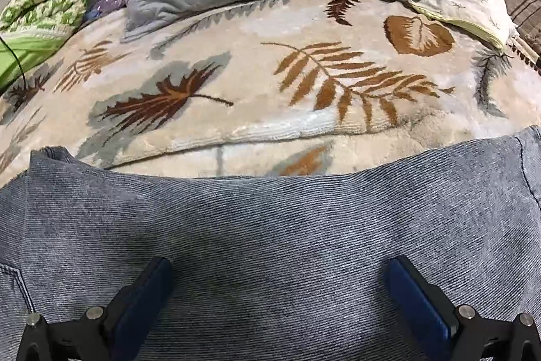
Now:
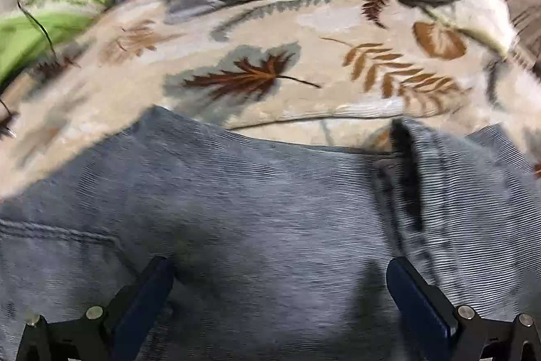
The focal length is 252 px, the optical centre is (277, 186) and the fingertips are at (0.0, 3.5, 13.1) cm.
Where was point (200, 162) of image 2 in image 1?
[66, 201]
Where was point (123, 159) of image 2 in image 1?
[24, 198]
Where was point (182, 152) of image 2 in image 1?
[52, 193]
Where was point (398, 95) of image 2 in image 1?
[337, 104]
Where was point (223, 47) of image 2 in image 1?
[155, 66]
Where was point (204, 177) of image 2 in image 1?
[71, 217]
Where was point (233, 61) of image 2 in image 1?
[157, 82]
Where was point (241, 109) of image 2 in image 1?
[131, 141]
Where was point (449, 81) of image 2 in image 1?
[417, 80]
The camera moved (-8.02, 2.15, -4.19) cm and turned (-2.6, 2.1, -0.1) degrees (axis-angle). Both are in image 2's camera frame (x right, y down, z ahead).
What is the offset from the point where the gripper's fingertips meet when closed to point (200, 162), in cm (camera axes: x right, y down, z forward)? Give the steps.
Same point in image 1: (66, 201)
Lens distortion: too large to triangulate
Depth ≈ 14.1 cm
Right of the camera ≈ -4.5 cm
Down from the camera ≈ -1.4 cm
From the fingertips = (right, down, depth) - fingertips = (-4.5, -1.4, 14.1) - (0.0, 3.5, 13.1) = (-4.5, -4.9, 1.0) cm
Would closing now pinch that exact spot? no
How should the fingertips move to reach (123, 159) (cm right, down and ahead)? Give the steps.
Same point in image 1: (24, 198)
Lens distortion: too large to triangulate
Depth ≈ 14.0 cm
Right of the camera ≈ -9.9 cm
Down from the camera ≈ -1.7 cm
From the fingertips = (right, down, depth) - fingertips = (-9.9, -1.7, 14.0) - (0.0, 3.5, 13.1) = (-9.9, -5.2, 0.9) cm
Would closing now pinch that exact spot? no
